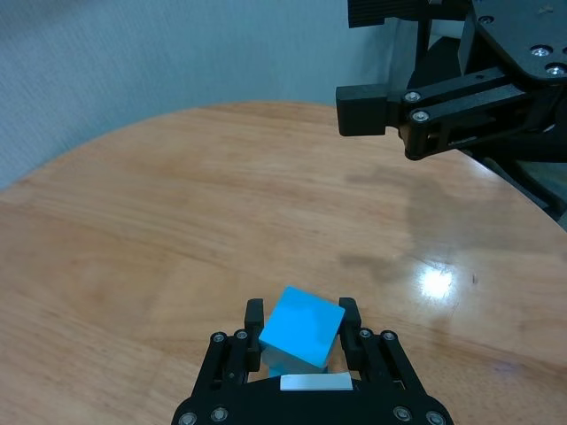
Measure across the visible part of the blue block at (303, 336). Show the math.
True size ≈ 2.8 cm
Endpoints: (266, 324), (332, 346)
Apparent size = √((332 - 266)² + (346 - 324)²) = 70 px
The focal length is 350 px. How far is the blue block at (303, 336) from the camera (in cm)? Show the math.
Depth = focal length × true size / apparent size = 350 × 2.8 / 70 = 14.0 cm
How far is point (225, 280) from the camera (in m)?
0.276
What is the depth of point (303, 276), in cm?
27.1
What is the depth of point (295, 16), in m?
0.666
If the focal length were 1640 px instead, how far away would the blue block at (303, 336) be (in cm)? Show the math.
Depth = focal length × true size / apparent size = 1640 × 2.8 / 70 = 65.6 cm
